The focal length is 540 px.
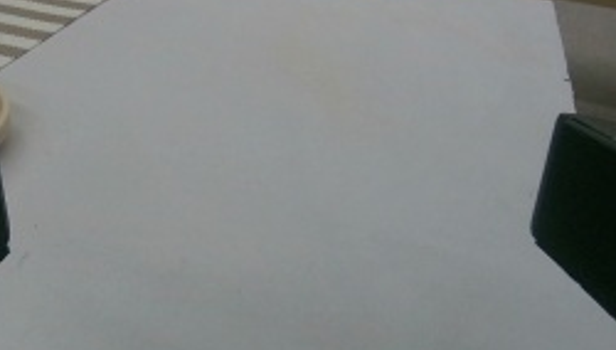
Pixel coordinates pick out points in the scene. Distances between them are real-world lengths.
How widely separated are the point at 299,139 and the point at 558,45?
192mm

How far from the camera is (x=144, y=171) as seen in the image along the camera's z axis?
20.5cm

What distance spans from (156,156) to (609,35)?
2370 mm

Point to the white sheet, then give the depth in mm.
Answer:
(301, 171), 216 mm

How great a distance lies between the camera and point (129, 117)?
0.23m

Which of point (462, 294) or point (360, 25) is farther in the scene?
point (360, 25)

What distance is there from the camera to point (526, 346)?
0.17m

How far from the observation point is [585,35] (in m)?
2.17

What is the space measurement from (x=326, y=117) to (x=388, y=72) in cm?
5.9

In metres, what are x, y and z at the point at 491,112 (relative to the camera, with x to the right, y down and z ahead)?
(0.086, -0.030, 0.267)

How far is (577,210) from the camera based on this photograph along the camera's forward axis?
8.7 centimetres

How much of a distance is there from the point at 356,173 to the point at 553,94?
13.0 centimetres

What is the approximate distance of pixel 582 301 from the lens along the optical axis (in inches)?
7.14

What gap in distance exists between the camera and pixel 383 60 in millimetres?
300

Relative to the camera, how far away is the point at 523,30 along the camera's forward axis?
1.147 feet

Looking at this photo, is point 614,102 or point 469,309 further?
point 614,102

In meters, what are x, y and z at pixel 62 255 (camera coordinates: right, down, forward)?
(-0.081, 0.027, 0.169)

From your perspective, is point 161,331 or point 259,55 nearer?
point 161,331
